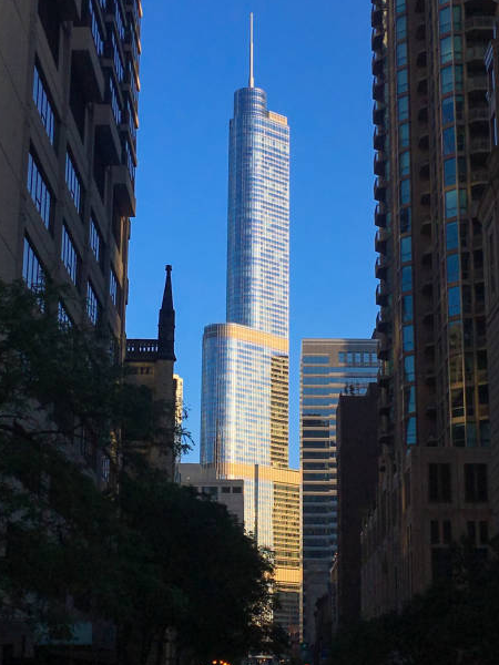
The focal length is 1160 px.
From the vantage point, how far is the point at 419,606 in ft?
198

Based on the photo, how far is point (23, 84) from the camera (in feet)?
146

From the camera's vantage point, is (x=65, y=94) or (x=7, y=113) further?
(x=65, y=94)

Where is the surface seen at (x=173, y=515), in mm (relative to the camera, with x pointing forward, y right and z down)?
(53803, -3519, 8501)

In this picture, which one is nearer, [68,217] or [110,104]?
[68,217]

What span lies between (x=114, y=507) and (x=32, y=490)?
5.83 meters

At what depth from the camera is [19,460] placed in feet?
74.6

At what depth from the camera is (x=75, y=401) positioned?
24575 millimetres

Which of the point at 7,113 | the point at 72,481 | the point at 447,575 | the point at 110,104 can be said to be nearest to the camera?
the point at 72,481

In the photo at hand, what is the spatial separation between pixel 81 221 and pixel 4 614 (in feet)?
129

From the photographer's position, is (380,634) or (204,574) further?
(380,634)

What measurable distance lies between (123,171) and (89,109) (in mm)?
11353

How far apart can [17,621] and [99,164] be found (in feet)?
110

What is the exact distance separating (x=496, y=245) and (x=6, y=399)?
44.8m

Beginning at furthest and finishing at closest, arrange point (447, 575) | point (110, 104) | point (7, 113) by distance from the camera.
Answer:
point (110, 104) → point (447, 575) → point (7, 113)

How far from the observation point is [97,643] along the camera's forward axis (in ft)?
196

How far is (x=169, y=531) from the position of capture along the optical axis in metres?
53.3

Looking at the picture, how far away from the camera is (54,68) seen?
5173 centimetres

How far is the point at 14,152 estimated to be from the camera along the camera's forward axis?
142ft

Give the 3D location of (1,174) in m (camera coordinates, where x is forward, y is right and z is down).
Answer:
(41.34, -8.82, -5.62)

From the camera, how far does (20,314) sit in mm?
24201

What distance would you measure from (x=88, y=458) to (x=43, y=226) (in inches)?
681

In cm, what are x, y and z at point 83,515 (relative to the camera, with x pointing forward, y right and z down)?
(2465, -352, 390)
